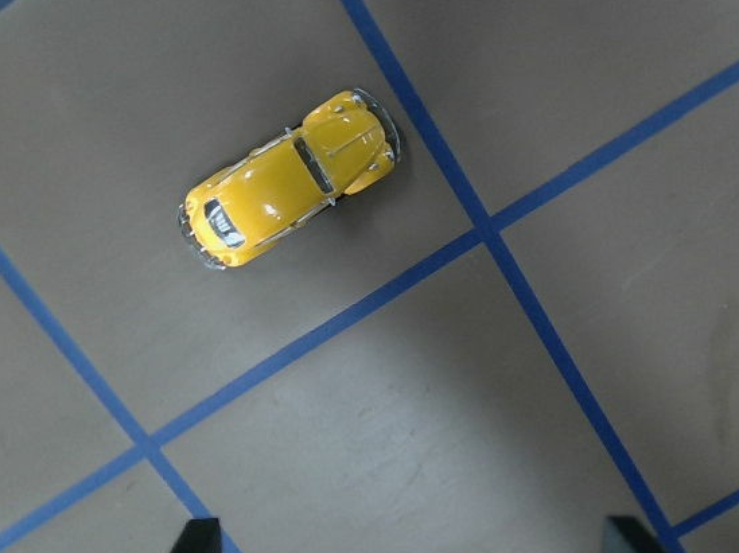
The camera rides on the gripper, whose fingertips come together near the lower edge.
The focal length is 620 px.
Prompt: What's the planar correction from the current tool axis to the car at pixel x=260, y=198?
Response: Left 2.6 in, up 3.7 in.

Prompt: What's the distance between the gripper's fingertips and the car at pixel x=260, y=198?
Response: 7.7 in.

